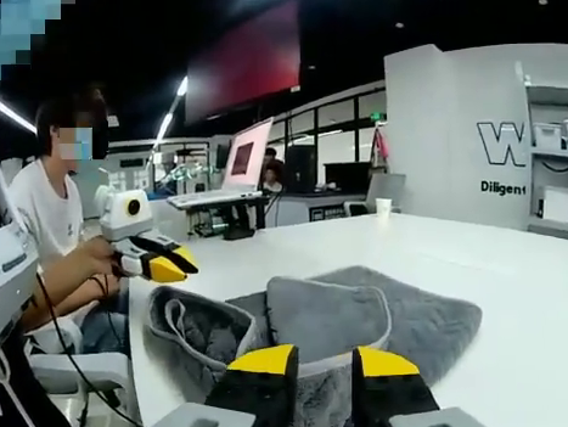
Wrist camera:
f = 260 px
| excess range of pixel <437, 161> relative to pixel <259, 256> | 6.0 feet. |
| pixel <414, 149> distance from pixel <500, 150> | 3.3 feet. |
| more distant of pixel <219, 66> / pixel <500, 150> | Pixel <500, 150>. |
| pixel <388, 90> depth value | 8.9 feet. |
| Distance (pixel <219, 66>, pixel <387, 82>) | 8.7 feet. |
